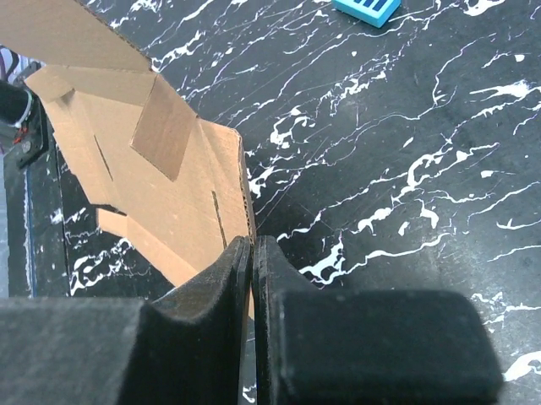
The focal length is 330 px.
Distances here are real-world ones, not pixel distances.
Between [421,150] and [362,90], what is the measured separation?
7.6 cm

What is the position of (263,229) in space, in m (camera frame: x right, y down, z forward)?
(-0.007, 0.021, 0.304)

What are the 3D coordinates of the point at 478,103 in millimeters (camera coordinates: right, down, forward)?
(155, -76, 245)

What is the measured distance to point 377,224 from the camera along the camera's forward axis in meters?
0.259

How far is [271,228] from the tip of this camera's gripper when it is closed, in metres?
0.151

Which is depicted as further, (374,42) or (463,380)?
(374,42)

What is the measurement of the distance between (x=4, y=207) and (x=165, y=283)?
37.0 centimetres

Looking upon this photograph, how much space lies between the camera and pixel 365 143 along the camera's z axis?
0.278 metres

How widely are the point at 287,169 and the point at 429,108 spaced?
4.98 inches

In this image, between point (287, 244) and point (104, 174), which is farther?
point (104, 174)

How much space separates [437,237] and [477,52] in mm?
147

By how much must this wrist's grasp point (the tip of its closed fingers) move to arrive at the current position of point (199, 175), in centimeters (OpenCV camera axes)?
(-3.3, -3.4, 4.1)

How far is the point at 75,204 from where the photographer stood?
43.8 centimetres

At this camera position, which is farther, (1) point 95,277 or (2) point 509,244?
(1) point 95,277

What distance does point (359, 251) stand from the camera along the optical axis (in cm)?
26.1

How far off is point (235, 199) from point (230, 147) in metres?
0.026

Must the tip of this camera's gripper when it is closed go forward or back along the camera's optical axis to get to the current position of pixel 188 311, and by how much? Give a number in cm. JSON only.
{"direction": "back", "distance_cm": 8.2}

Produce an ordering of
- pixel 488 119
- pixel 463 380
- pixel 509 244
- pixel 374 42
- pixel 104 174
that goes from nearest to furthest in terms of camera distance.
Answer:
1. pixel 463 380
2. pixel 509 244
3. pixel 488 119
4. pixel 374 42
5. pixel 104 174

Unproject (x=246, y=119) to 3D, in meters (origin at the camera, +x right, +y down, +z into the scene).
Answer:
(-0.025, -0.088, 0.341)

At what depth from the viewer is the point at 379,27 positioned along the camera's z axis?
293mm

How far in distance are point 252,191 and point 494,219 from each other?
7.72 inches

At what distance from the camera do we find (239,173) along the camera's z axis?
0.154m

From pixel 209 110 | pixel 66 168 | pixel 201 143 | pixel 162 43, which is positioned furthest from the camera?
pixel 66 168

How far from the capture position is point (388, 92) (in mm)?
279

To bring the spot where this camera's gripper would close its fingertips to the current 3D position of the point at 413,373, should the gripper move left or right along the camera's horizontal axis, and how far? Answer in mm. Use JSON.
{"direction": "right", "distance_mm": 21}

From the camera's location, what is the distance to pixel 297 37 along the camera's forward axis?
335 millimetres

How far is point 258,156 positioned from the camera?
1.063 ft
